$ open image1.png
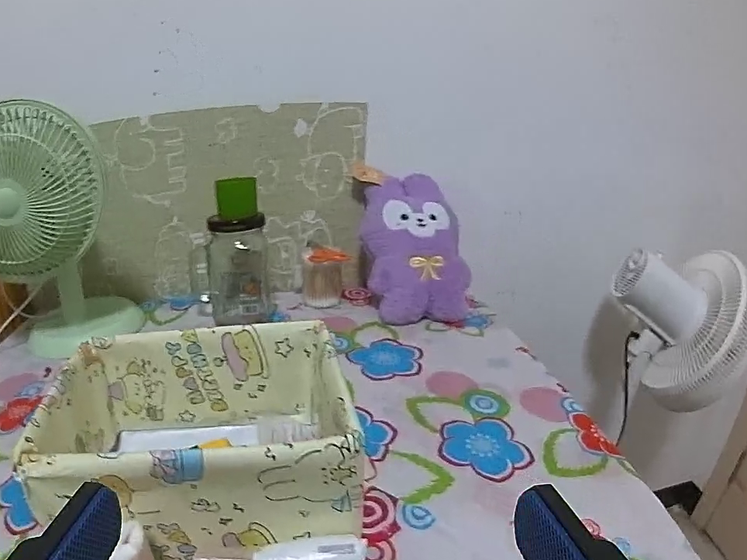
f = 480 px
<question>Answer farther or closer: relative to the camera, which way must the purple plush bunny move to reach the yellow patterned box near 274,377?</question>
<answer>closer</answer>
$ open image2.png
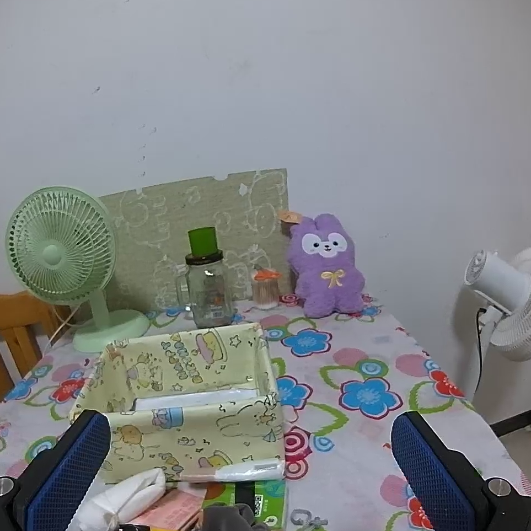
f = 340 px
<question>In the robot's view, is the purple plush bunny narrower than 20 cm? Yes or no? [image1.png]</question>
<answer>Yes</answer>
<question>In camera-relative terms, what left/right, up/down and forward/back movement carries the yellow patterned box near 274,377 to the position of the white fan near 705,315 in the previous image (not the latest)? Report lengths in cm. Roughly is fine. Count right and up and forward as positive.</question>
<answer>[64, 8, 19]</answer>
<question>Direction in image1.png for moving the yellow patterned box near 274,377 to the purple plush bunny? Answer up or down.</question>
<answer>up</answer>
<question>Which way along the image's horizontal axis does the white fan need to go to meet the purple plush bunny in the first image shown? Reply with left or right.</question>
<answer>left</answer>
